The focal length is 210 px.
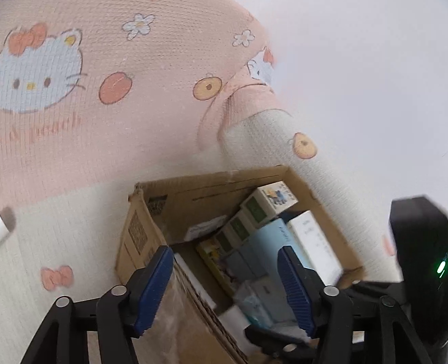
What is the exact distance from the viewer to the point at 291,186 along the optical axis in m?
0.367

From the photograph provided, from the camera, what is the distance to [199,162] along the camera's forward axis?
50.6 cm

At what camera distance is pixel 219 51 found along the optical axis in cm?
40.8

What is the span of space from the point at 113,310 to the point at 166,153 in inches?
16.89

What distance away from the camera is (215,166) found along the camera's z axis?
0.501 metres

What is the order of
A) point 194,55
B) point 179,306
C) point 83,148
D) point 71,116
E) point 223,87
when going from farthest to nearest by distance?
point 223,87 → point 194,55 → point 83,148 → point 71,116 → point 179,306

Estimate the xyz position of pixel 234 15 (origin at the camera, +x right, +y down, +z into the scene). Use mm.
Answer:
(21, -379, 363)

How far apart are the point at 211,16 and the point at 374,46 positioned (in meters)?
0.392

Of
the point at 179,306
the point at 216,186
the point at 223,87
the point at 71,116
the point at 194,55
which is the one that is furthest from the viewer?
the point at 223,87

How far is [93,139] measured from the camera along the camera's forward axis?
0.339 meters

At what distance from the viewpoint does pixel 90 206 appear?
12.05 inches

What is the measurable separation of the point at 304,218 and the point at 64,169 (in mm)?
440

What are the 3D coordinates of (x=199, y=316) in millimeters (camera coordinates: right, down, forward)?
(-17, 87, 116)

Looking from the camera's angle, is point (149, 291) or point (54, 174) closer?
point (149, 291)

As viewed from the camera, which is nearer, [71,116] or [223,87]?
[71,116]

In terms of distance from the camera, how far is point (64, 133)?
0.291 m

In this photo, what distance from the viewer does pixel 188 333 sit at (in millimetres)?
129

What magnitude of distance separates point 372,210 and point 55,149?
2.027 ft

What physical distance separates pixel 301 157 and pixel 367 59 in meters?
0.329

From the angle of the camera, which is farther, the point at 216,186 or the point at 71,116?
the point at 71,116

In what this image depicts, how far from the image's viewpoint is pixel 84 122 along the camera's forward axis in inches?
12.29

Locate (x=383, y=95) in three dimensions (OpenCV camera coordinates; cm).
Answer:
(36.6, -21.0, 35.1)

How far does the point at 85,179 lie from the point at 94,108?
0.427ft
